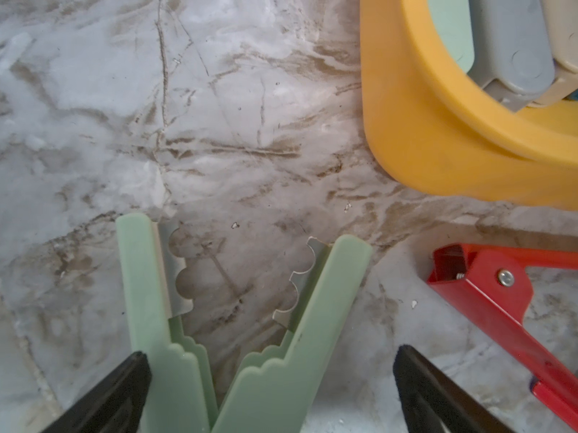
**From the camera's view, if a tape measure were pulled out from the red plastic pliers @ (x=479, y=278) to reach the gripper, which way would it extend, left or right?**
left

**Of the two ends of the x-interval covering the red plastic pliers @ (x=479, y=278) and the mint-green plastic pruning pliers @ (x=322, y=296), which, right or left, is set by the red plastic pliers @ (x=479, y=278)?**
right

